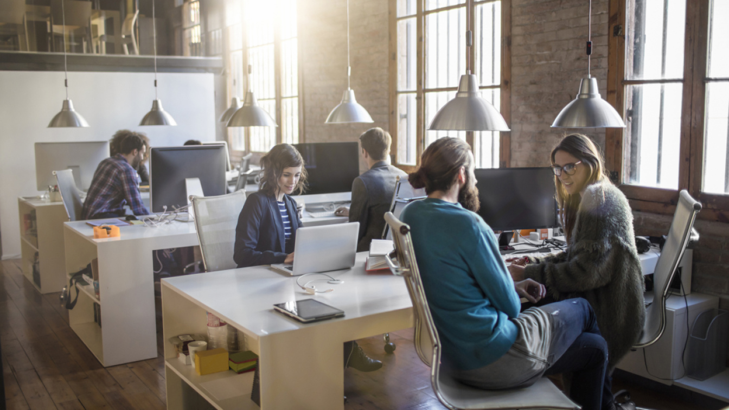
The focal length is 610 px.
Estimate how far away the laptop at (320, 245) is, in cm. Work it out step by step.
Edges: (271, 265), (355, 256)
Physical span ≈ 36.4 cm
Apparent span = √((355 − 271)² + (265 − 256)²) = 84 px
Depth = focal length × physical span ÷ apparent span = 610 × 36.4 ÷ 84 = 264.3 cm
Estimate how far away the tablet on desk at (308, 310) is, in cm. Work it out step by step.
Edges: (273, 304), (343, 315)
Physical span ≈ 24.1 cm
Apparent span = √((343 − 273)² + (315 − 304)²) = 71 px
Depth = focal length × physical span ÷ apparent span = 610 × 24.1 ÷ 71 = 207.1 cm
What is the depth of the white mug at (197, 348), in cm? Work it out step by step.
Edges: (194, 340), (194, 365)
Physical span ≈ 10.0 cm
Apparent span = 365 − 340 = 25 px
Depth = focal length × physical span ÷ apparent span = 610 × 10.0 ÷ 25 = 244.0 cm
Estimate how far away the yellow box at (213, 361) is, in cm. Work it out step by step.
Edges: (194, 363), (228, 358)
Physical span ≈ 13.7 cm
Apparent span = √((228 − 194)² + (363 − 358)²) = 34 px
Depth = focal length × physical span ÷ apparent span = 610 × 13.7 ÷ 34 = 245.8 cm
